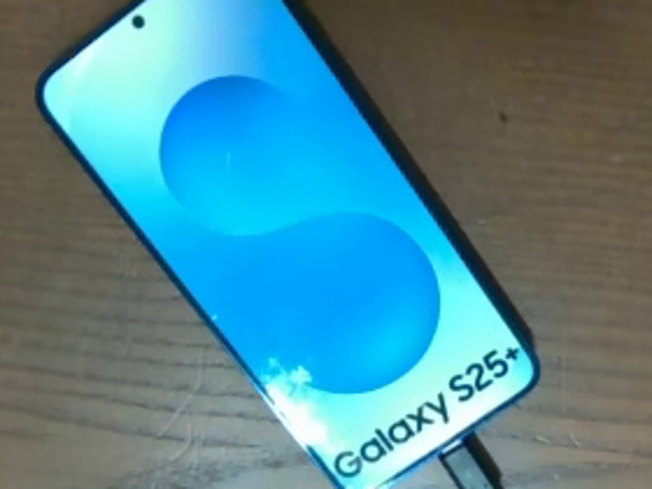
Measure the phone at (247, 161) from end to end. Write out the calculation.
Actual span ≈ 15.6 cm
Edge pixels: (131, 2), (450, 441)
Span in pixels = √((450 − 131)² + (441 − 2)²) = 543 px
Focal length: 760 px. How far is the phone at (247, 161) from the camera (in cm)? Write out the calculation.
Distance from the camera = focal length × actual span / span in pixels = 760 × 15.6 / 543 = 21.8 cm
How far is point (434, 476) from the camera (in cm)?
24.9
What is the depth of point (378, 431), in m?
0.235
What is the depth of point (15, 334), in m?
0.233
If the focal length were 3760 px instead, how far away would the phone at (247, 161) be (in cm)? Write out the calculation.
Distance from the camera = focal length × actual span / span in pixels = 3760 × 15.6 / 543 = 108.0 cm
